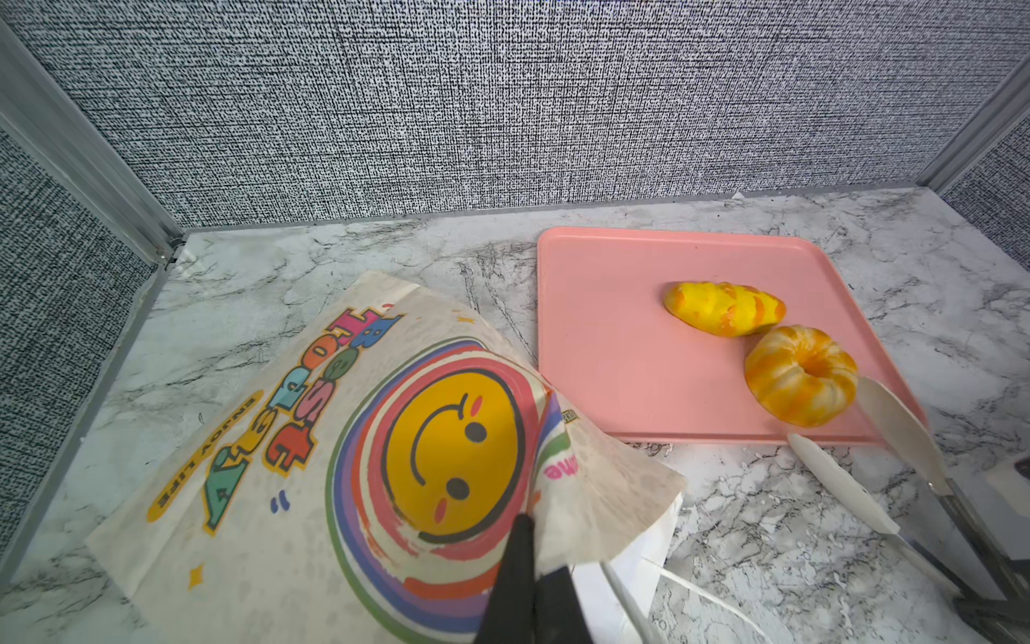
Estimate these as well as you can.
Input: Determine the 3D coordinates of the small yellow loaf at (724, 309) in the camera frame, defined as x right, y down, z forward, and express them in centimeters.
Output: (20.5, -1.9, 37.6)
